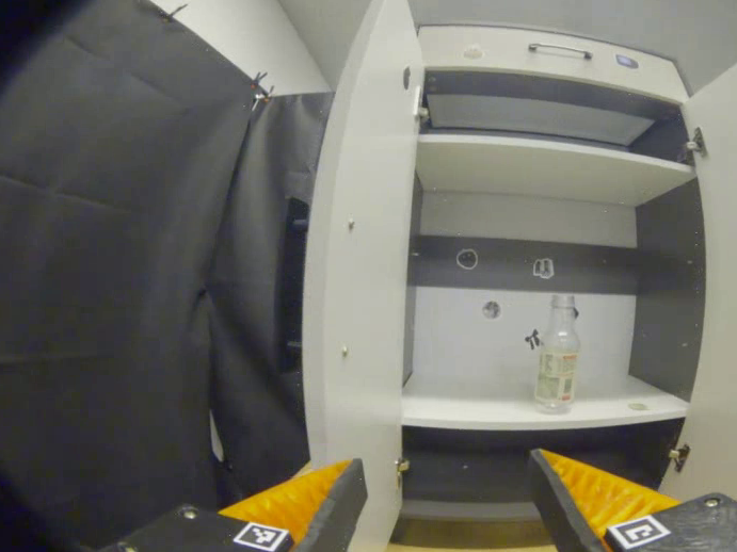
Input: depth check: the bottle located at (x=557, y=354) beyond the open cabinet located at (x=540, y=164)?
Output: no
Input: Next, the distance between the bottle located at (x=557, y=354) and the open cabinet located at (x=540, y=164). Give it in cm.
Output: About 36.8 centimetres.
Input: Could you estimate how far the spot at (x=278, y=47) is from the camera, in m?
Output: About 1.853 metres from the camera.
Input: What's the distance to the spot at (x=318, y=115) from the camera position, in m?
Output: 1.148 metres or so.
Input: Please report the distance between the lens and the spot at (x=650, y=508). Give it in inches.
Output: 2.3 inches or so.
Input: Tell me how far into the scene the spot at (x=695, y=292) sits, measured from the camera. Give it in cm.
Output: I'd say 36.8 centimetres.
